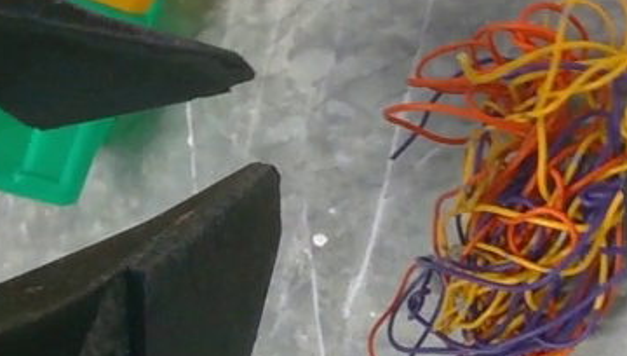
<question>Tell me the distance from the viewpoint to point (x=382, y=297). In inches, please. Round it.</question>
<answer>12 inches</answer>
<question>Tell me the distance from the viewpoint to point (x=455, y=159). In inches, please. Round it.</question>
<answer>11 inches</answer>
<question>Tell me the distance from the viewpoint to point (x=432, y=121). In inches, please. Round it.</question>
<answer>11 inches</answer>
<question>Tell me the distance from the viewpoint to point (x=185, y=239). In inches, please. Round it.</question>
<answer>4 inches</answer>
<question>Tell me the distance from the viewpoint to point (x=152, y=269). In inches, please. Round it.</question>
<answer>4 inches</answer>
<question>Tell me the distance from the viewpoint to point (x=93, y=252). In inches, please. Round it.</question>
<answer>4 inches</answer>
